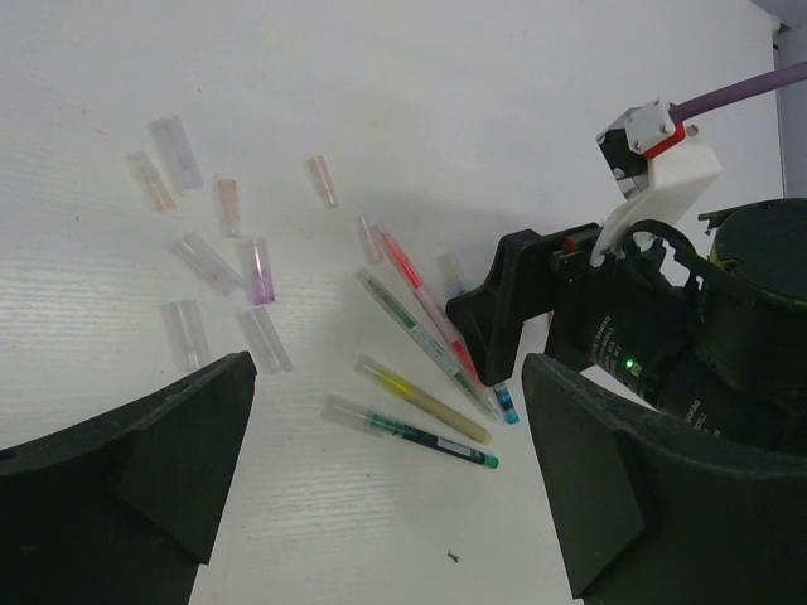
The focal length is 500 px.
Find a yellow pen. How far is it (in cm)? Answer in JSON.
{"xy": [394, 383], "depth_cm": 33.2}
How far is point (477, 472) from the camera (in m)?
0.364
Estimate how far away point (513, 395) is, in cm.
38.8
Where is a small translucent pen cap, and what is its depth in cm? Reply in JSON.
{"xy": [192, 248], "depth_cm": 28.2}
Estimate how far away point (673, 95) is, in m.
0.539
